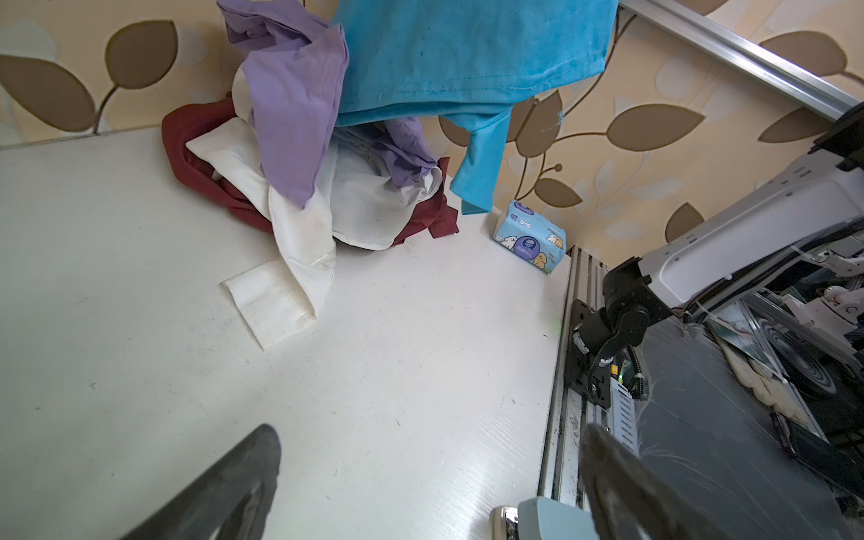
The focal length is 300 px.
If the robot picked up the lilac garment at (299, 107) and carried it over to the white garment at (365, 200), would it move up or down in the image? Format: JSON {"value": "down"}
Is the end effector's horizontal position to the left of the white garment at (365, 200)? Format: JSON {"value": false}
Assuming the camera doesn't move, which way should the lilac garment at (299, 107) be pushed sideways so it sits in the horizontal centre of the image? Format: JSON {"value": "right"}
